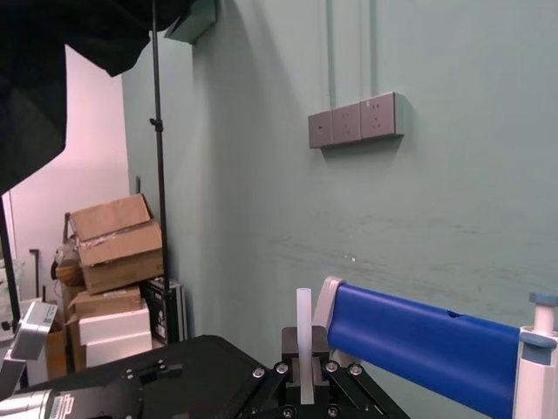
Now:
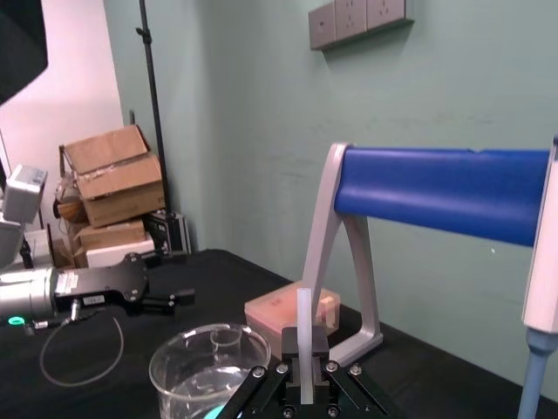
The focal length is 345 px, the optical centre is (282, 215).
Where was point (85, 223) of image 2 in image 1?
[82, 287]
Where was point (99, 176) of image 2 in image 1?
[101, 243]
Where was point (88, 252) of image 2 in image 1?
[81, 321]
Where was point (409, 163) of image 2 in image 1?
[396, 314]
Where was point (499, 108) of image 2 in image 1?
[484, 221]
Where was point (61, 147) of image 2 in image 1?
[67, 214]
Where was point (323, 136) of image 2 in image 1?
[321, 224]
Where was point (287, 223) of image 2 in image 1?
[284, 304]
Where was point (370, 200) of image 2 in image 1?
[360, 342]
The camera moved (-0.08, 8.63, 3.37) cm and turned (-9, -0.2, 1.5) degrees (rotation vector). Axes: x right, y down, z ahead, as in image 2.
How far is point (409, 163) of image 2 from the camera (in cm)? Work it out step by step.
Match in image 1: (396, 314)
Lens distortion: small
Without the rotation = (396, 314) rotated by (9, 0.2, -1.5) degrees = (396, 255)
Disparity in y = 255 − 163 = 92 px
Pixels from centre = 255 − 215 = 40 px
Depth = (focal length × move down − pixels from centre × move ahead) ÷ disparity = (345 × 8.63 − 40 × 3.37) ÷ 92 = (2977.35 − 134.8) ÷ 92 = 2842.55 ÷ 92 = 30.9 cm
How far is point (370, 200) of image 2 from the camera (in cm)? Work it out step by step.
Match in image 1: (360, 342)
Lens distortion: small
Without the rotation = (360, 342) rotated by (9, 0.2, -1.5) degrees = (360, 281)
Disparity in y = 281 − 200 = 81 px
Pixels from centre = 281 − 215 = 66 px
Depth = (focal length × move down − pixels from centre × move ahead) ÷ disparity = (345 × 8.63 − 66 × 3.37) ÷ 81 = (2977.35 − 222.42) ÷ 81 = 2754.93 ÷ 81 = 34.0 cm
